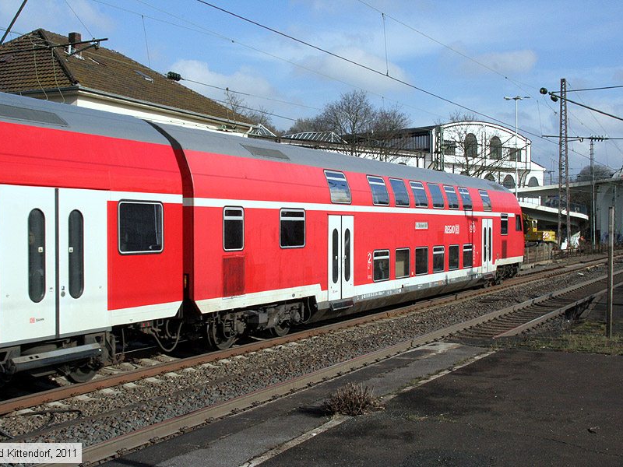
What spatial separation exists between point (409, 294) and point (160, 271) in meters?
9.33

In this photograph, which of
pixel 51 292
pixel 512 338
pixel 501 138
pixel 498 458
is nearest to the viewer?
pixel 498 458

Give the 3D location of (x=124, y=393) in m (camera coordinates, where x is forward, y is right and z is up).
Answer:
(8.51, -2.55, -2.18)

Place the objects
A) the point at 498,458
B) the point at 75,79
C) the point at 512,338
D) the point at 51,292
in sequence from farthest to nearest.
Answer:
the point at 75,79
the point at 512,338
the point at 51,292
the point at 498,458

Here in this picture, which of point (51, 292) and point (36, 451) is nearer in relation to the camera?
point (36, 451)

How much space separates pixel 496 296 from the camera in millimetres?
20812

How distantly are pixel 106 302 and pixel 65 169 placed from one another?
6.21 ft

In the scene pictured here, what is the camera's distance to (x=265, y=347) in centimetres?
1180

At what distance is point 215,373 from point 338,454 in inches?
175

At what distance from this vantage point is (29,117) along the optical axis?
8066 mm

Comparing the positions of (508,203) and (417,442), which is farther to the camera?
(508,203)

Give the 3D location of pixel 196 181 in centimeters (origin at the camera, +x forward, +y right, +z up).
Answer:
(999, -183, 83)

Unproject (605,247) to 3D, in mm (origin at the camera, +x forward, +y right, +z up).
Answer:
(58149, 27150, -1258)

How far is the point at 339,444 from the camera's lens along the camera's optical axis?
19.9ft

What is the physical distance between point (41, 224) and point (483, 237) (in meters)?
16.9

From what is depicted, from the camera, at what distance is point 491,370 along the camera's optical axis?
9222 mm

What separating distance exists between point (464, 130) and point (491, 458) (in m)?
61.4

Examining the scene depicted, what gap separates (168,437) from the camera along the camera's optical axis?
255 inches

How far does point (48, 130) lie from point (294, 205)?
212 inches

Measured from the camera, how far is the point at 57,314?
26.1 ft

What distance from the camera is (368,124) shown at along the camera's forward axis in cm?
5390

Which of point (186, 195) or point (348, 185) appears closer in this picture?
point (186, 195)

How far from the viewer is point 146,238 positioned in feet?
30.4
